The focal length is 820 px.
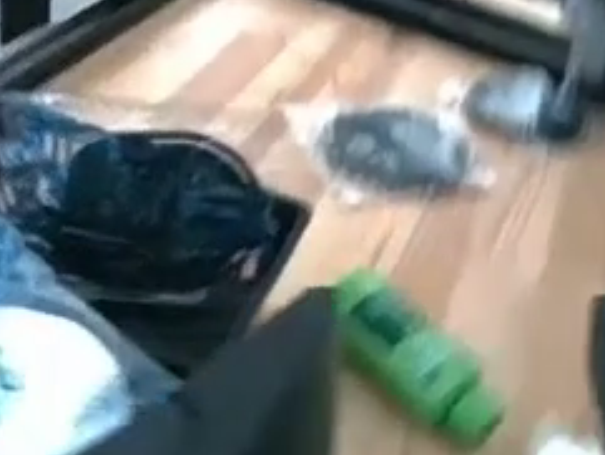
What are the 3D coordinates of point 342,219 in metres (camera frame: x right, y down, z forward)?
(0.025, -0.005, 0.478)

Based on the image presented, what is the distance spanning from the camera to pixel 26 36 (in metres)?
0.59

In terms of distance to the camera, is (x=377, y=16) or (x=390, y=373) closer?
(x=390, y=373)

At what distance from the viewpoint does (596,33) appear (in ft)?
2.29

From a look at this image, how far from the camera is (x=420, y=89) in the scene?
0.62 m

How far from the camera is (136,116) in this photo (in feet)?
1.72

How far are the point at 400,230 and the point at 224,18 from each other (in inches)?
10.58

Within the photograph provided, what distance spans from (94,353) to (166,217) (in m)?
0.10

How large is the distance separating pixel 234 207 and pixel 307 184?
12.2 centimetres

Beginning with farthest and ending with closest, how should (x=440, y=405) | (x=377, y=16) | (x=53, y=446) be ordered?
(x=377, y=16) → (x=440, y=405) → (x=53, y=446)

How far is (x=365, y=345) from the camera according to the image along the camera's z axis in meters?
0.38

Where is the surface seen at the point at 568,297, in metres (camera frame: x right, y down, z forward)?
(0.155, 0.041, 0.459)

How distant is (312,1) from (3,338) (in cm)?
49.4

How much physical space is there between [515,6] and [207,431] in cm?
76.8

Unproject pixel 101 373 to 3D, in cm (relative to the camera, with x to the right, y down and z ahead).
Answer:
(-6.6, 4.9, 28.4)

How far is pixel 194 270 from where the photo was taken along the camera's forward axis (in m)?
0.39

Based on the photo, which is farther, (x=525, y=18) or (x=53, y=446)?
(x=525, y=18)

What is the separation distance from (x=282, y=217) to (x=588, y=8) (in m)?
0.49

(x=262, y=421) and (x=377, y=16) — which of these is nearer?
(x=262, y=421)

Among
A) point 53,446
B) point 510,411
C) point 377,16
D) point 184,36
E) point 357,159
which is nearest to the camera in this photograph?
point 53,446

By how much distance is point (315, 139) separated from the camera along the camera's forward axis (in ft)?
1.77

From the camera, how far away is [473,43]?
27.29 inches

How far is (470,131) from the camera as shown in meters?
0.58
